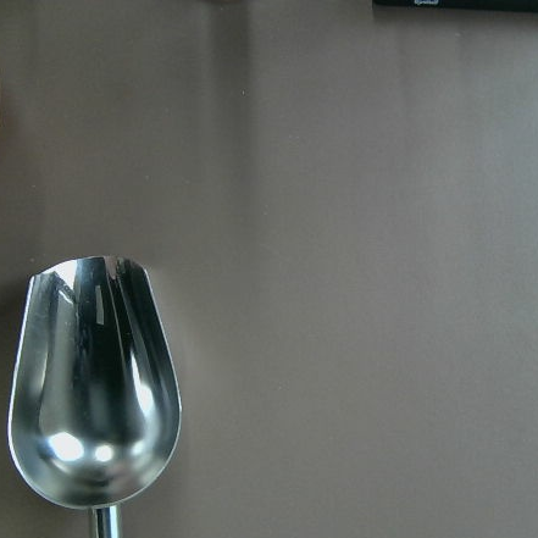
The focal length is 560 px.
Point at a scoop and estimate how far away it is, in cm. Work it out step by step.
Location: (96, 408)
Edge pixels: (10, 408), (178, 430)
Apparent size = sqrt((178 - 10)^2 + (430 - 408)^2) = 169 px
Real size ≈ 9.6 cm
Depth = focal length * real size / apparent size = 560 * 9.6 / 169 = 31.8 cm
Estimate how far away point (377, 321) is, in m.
0.370
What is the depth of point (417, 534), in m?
0.370
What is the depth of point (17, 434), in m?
0.319
